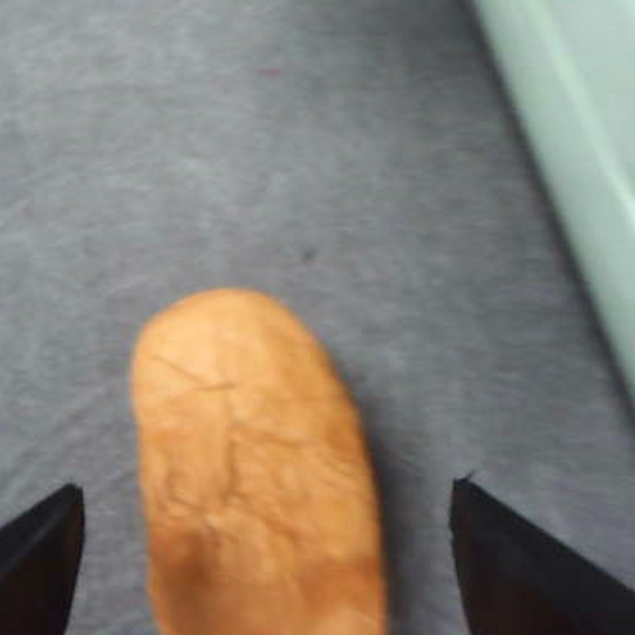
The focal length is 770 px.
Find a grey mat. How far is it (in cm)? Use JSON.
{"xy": [50, 173], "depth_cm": 22.6}
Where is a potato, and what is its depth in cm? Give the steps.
Position in the image: (256, 499)
Edge pixels: (144, 513), (377, 493)
Size in pixels = sqrt((377 - 144)**2 + (513 - 493)**2) = 234 px
Actual size ~ 4.7 cm
Depth = focal length * actual size / size in pixels = 770 * 4.7 / 234 = 15.5 cm
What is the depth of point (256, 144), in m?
0.23
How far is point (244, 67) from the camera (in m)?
0.24
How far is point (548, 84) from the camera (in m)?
0.19
